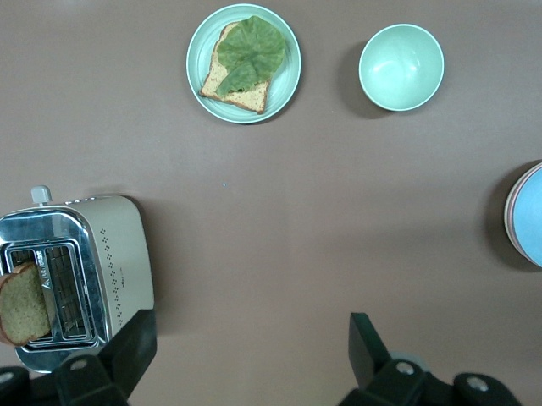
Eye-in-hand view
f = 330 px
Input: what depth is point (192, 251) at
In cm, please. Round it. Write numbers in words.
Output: sixty-four centimetres
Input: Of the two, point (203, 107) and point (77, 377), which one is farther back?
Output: point (203, 107)
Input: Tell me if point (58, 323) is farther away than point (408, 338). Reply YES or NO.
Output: NO
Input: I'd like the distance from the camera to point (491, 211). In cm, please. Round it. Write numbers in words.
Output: sixty centimetres
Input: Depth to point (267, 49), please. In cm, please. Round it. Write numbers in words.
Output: fifty-six centimetres
